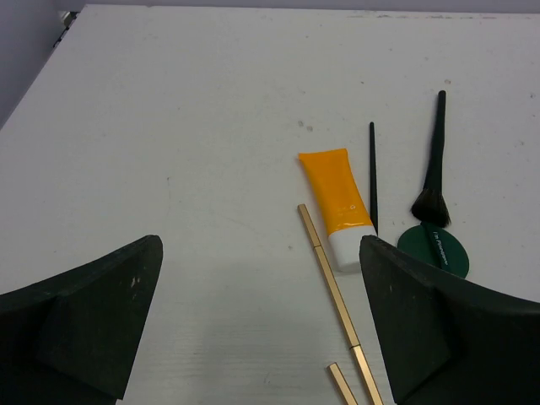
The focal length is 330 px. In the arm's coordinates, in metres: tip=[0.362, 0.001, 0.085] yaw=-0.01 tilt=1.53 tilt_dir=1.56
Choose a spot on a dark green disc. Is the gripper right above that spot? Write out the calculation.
Dark green disc: at (431, 250)
Going straight down, the gripper lands at: (263, 311)
Offset right in the picture ≈ 0.124 m
Offset up in the picture ≈ 0.042 m
Picture right, in the arm's axes = (cos(yaw), sin(yaw)) = (cos(-0.01), sin(-0.01)) = (1.000, -0.010)
Picture up, in the arm's axes = (-sin(yaw), cos(yaw)) = (0.010, 1.000)
Move = offset right × picture right + offset up × picture up = 0.124 × (1.000, -0.010) + 0.042 × (0.010, 1.000) = (0.124, 0.041) m
New position = tip + move = (0.362, 0.001) + (0.124, 0.041) = (0.486, 0.042) m
Distance to move = √(0.124² + 0.041²) = 0.131 m
Lined up (within 0.02 m)? 0.131 ≥ 0.02, so no
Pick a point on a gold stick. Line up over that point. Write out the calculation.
Gold stick: at (337, 300)
Going straight down, the gripper lands at: (263, 311)
Offset right in the picture ≈ 0.051 m
Offset up in the picture ≈ 0.006 m
Picture right, in the arm's axes = (cos(yaw), sin(yaw)) = (cos(-0.01), sin(-0.01)) = (1.000, -0.010)
Picture up, in the arm's axes = (-sin(yaw), cos(yaw)) = (0.010, 1.000)
Move = offset right × picture right + offset up × picture up = 0.051 × (1.000, -0.010) + 0.006 × (0.010, 1.000) = (0.051, 0.005) m
New position = tip + move = (0.362, 0.001) + (0.051, 0.005) = (0.413, 0.006) m
Distance to move = √(0.051² + 0.005²) = 0.051 m
Lined up before the move (within 0.02 m)? 0.051 ≥ 0.02, so no
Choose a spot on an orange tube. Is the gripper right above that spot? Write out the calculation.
Orange tube: at (337, 202)
Going straight down, the gripper lands at: (263, 311)
Offset right in the picture ≈ 0.057 m
Offset up in the picture ≈ 0.081 m
Picture right, in the arm's axes = (cos(yaw), sin(yaw)) = (cos(-0.01), sin(-0.01)) = (1.000, -0.010)
Picture up, in the arm's axes = (-sin(yaw), cos(yaw)) = (0.010, 1.000)
Move = offset right × picture right + offset up × picture up = 0.057 × (1.000, -0.010) + 0.081 × (0.010, 1.000) = (0.058, 0.080) m
New position = tip + move = (0.362, 0.001) + (0.058, 0.080) = (0.420, 0.081) m
Distance to move = √(0.058² + 0.080²) = 0.099 m
Lined up (within 0.02 m)? 0.099 ≥ 0.02, so no
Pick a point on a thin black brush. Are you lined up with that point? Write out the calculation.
Thin black brush: at (372, 178)
Going straight down, the gripper lands at: (263, 311)
Offset right in the picture ≈ 0.093 m
Offset up in the picture ≈ 0.114 m
Picture right, in the arm's axes = (cos(yaw), sin(yaw)) = (cos(-0.01), sin(-0.01)) = (1.000, -0.010)
Picture up, in the arm's axes = (-sin(yaw), cos(yaw)) = (0.010, 1.000)
Move = offset right × picture right + offset up × picture up = 0.093 × (1.000, -0.010) + 0.114 × (0.010, 1.000) = (0.094, 0.113) m
New position = tip + move = (0.362, 0.001) + (0.094, 0.113) = (0.456, 0.114) m
Distance to move = √(0.094² + 0.113²) = 0.147 m
Lined up (within 0.02 m)? 0.147 ≥ 0.02, so no
